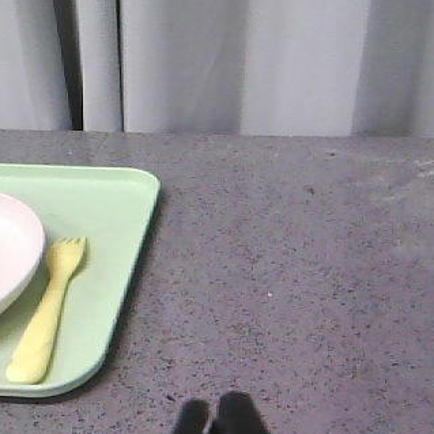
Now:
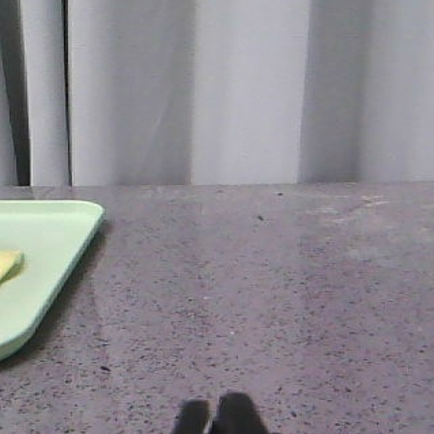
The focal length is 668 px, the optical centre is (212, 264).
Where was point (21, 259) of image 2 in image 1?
[86, 246]
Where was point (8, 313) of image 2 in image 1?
[82, 328]
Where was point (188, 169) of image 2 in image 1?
[240, 116]
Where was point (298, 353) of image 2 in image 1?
[344, 388]
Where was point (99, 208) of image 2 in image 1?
[155, 180]
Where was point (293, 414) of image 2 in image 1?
out of view
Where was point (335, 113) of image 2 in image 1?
[395, 66]
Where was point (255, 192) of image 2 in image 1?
[307, 149]
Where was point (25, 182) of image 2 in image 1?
[78, 127]
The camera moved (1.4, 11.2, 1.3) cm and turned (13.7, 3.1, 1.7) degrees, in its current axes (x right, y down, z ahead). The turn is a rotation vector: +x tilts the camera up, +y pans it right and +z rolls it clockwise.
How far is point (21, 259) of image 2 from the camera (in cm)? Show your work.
Same point in image 1: (86, 246)
Lens distortion: small
Corrected for the turn = (86, 246) rotated by (-13.7, -3.1, -1.7) degrees = (46, 413)
Shift in y = 413 - 259 = 154 px
Pixels from centre = 413 - 264 = 149 px
Depth = (focal length * move down - pixels from centre * move ahead) / shift = (668 * 11.2 - 149 * 1.3) / 154 = (7481.6 - 193.7) / 154 = 7287.9 / 154 = 47.3 cm
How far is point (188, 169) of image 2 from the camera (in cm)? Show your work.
Same point in image 1: (240, 116)
Lens distortion: small
Corrected for the turn = (240, 116) rotated by (-13.7, -3.1, -1.7) degrees = (201, 278)
Shift in y = 278 - 169 = 109 px
Pixels from centre = 278 - 264 = 14 px
Depth = (focal length * move down - pixels from centre * move ahead) / shift = (668 * 11.2 - 14 * 1.3) / 109 = (7481.6 - 18.2) / 109 = 7463.4 / 109 = 68.5 cm
